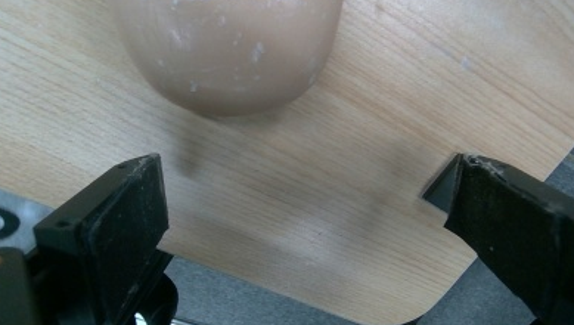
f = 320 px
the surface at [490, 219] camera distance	0.08 m
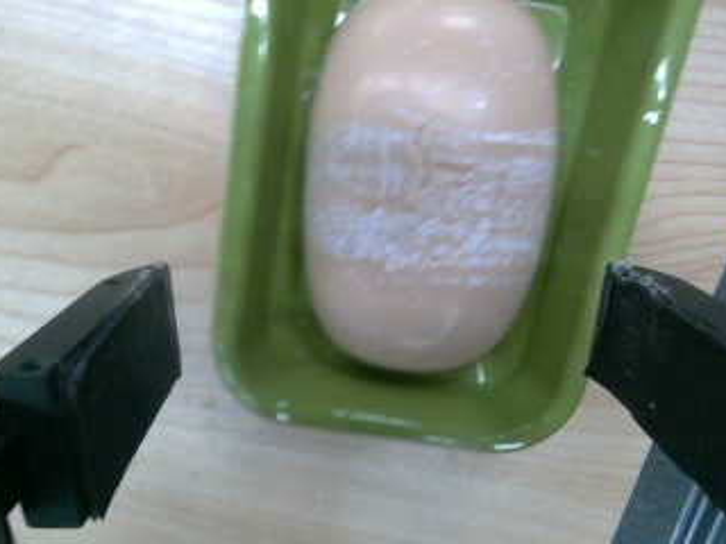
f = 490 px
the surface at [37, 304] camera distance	0.15 m
